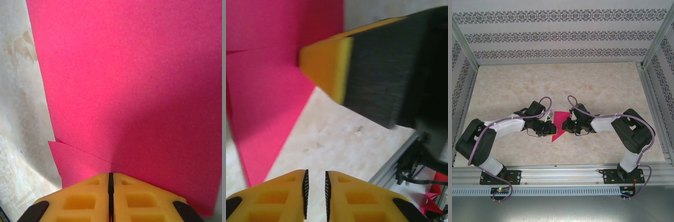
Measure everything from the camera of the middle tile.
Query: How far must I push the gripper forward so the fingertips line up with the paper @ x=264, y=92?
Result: Still 3.5 cm.
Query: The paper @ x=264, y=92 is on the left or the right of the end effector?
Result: Easy: left.
